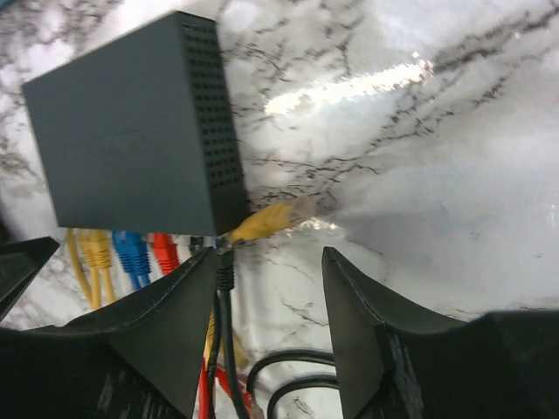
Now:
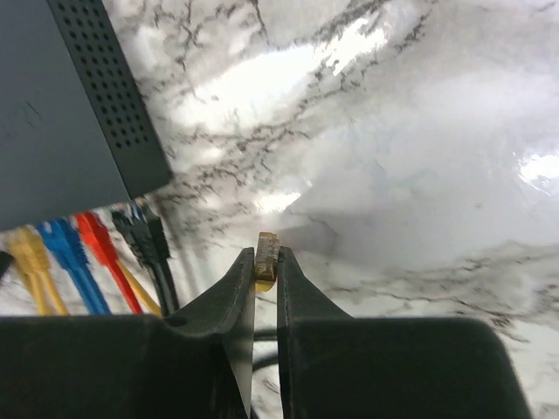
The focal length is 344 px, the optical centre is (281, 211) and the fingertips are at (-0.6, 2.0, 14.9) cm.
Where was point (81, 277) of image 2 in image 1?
[140, 282]
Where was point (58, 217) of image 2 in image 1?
[138, 231]
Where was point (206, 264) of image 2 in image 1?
[257, 278]
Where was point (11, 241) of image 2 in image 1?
[83, 237]
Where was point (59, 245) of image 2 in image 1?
[128, 252]
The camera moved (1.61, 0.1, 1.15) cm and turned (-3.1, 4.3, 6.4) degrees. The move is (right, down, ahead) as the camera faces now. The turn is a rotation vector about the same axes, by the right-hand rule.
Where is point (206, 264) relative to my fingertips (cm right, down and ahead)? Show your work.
Match in image 1: (257, 278)
Lens distortion: small
Corrected for the turn = (257, 278) rotated by (3.1, -4.3, -6.4) degrees = (238, 263)
Parallax in x = 238 − 206 = 32 px
Pixels from centre = 238 − 281 = -43 px
Depth = (focal length × move right − pixels from centre × move ahead) / parallax = (344 × 1.61 − (-43) × 1.15) / 32 = (553.84 − (-49.45)) / 32 = 603.29 / 32 = 18.9 cm
Right of the camera = (x − centre x) × depth / focal length = (206 − 281) × 18.9 / 344 = -4.1 cm
Down from the camera = (y − centre y) × depth / focal length = (264 − 211) × 18.9 / 344 = 2.9 cm
From the fingertips = (right, down, depth) − fingertips = (-4.1, 2.9, 18.9) − (-0.6, 2.0, 14.9) = (-3.5, 0.9, 4.0) cm
If I closed now, would that point be between the fingertips? no
